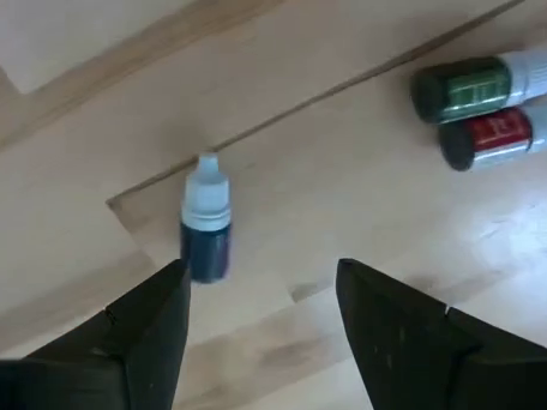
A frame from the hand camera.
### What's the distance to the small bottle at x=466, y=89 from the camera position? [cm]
12.8 cm

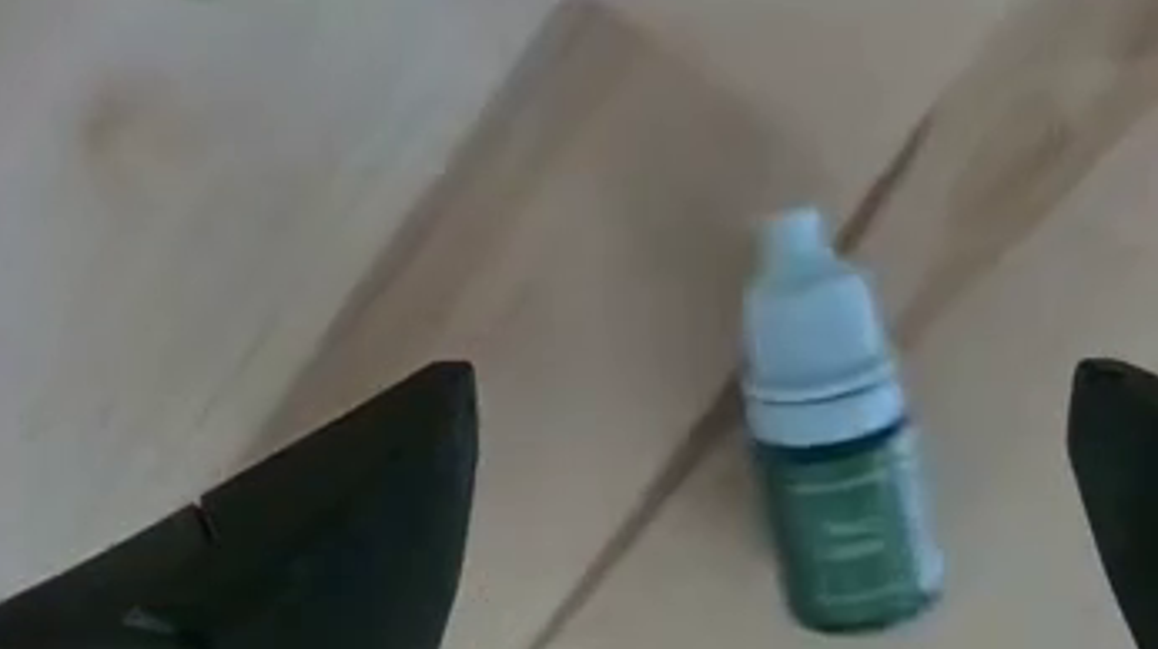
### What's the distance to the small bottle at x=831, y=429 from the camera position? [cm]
12.5 cm

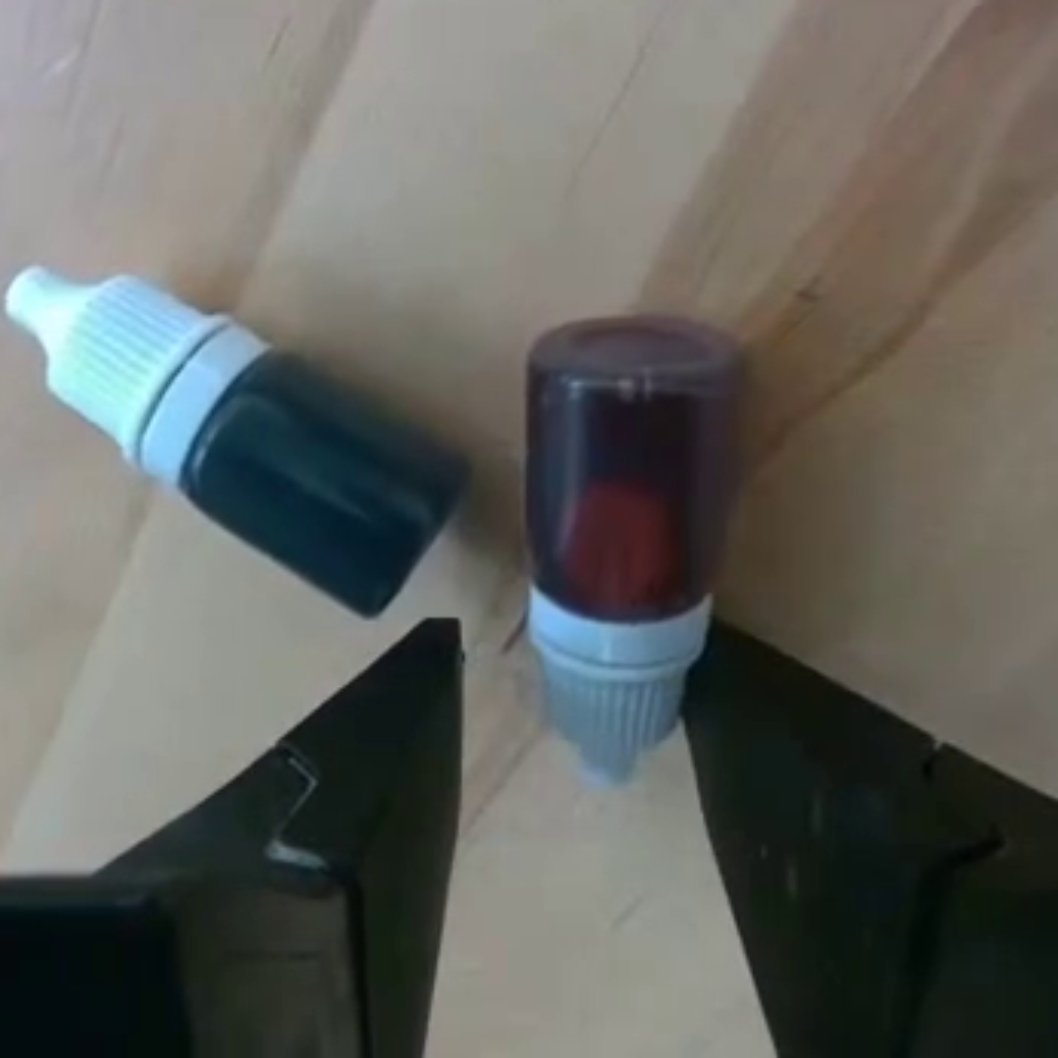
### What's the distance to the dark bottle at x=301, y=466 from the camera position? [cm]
9.6 cm

